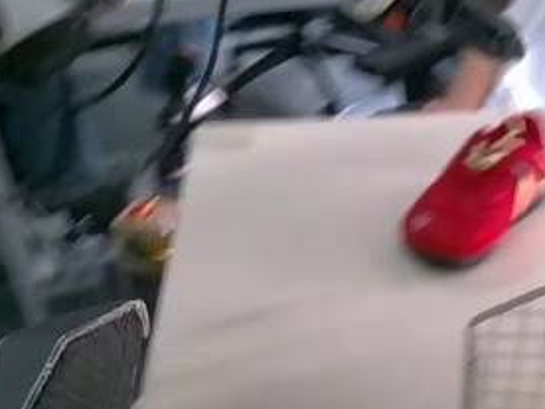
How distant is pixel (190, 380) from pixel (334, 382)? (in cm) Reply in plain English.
The distance is about 8.8 cm.
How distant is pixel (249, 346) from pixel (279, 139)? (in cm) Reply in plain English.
The distance is about 28.6 cm.
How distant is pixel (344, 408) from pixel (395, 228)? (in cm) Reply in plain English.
The distance is about 19.4 cm.
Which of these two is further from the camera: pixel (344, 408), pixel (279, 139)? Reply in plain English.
Pixel (279, 139) is further.
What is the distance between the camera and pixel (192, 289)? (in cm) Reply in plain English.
It's about 54.9 cm away.
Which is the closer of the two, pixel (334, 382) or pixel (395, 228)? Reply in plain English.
pixel (334, 382)
